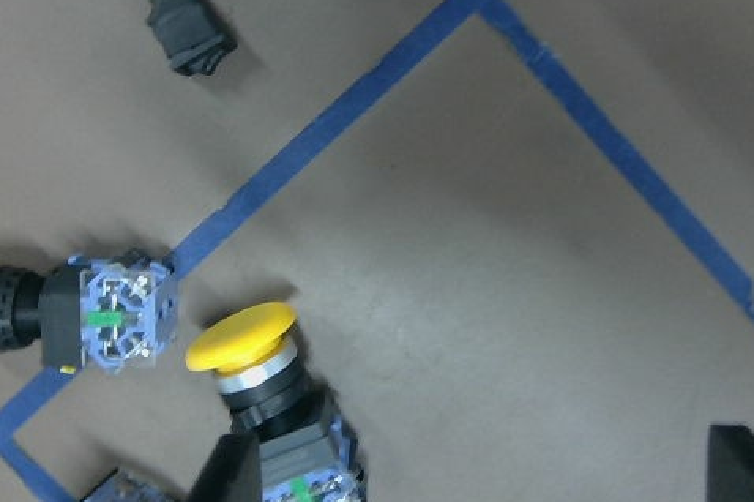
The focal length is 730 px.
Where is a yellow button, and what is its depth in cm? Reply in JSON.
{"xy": [243, 338], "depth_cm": 23.6}
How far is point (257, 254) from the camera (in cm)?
26.6
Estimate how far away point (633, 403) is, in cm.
27.4
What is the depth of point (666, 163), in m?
0.266
